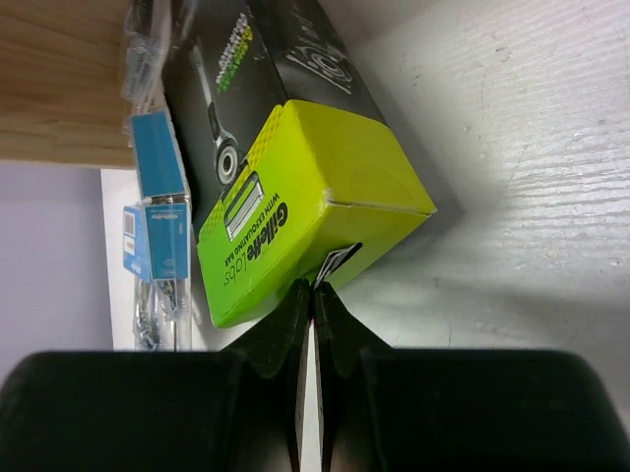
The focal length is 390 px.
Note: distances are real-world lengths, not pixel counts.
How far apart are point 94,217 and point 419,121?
1.891 feet

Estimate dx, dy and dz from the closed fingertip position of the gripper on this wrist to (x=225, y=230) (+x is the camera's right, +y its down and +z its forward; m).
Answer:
(-0.035, -0.021, 0.020)

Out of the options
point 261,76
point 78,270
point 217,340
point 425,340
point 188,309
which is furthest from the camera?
point 78,270

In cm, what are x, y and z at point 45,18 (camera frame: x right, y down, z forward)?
(-24.1, -19.6, 34.6)

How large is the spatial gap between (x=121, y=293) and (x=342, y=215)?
1.616 ft

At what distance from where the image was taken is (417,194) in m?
0.145

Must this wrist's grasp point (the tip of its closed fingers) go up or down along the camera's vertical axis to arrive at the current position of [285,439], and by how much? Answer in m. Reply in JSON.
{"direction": "down", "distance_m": 0.019}

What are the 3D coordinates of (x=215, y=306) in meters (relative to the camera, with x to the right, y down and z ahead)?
(-0.044, 0.032, 0.175)

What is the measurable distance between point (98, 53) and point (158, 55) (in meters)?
0.179

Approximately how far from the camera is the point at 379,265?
197 millimetres

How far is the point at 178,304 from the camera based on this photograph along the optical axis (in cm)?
37.7

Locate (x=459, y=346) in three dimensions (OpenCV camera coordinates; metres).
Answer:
(0.065, 0.050, 0.172)

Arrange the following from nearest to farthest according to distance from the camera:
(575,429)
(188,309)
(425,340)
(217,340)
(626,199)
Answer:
(575,429), (626,199), (425,340), (217,340), (188,309)

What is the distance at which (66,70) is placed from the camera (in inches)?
13.92

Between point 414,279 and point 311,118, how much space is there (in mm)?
91

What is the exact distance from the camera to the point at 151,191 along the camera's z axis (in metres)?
0.215

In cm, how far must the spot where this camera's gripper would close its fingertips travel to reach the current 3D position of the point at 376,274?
6.1

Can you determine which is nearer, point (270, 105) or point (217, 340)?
point (270, 105)

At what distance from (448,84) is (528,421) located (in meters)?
0.162

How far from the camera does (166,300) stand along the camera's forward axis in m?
0.398

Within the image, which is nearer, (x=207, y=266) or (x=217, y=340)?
(x=207, y=266)

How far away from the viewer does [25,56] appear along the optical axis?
332 mm

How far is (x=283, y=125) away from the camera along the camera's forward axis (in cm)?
13.7

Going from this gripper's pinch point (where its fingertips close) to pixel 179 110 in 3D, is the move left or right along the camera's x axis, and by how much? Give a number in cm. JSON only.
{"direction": "left", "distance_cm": 7.2}

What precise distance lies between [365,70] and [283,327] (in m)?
0.152

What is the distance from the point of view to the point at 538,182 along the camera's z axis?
141 millimetres

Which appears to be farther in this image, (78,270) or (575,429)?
(78,270)
